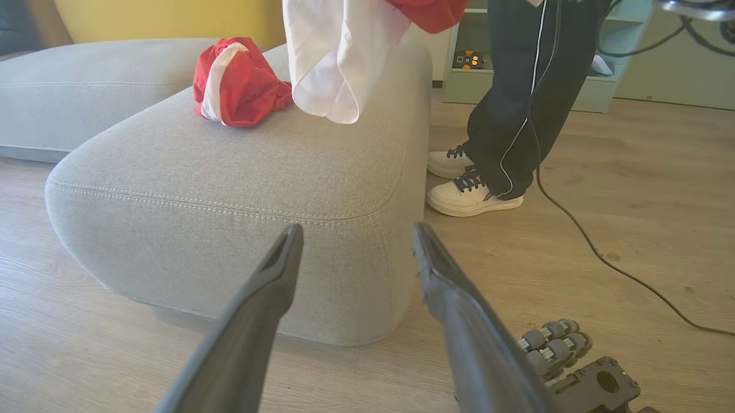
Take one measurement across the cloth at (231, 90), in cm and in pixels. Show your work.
True size ≈ 12.4 cm
Edge pixels: (202, 116), (266, 61)
Size in the image = √((266 − 202)² + (116 − 61)²) = 84 px
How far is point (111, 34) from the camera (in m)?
1.134
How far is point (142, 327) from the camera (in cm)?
55.3
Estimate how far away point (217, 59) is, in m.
0.344
